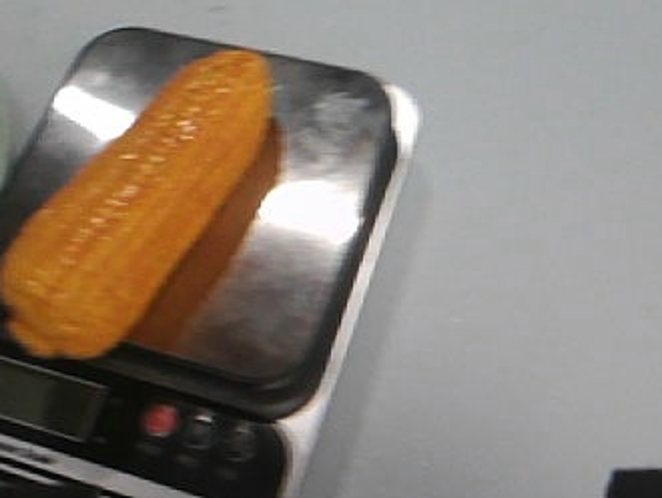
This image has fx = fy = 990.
Input: Do you know how wide the corn is?
Output: 4.4 cm.
Input: What's the distance between the scale at x=191, y=424 and the corn at x=89, y=262?
Output: 6.7 cm.
Input: How long do you think the corn is?
Output: 13.0 cm.
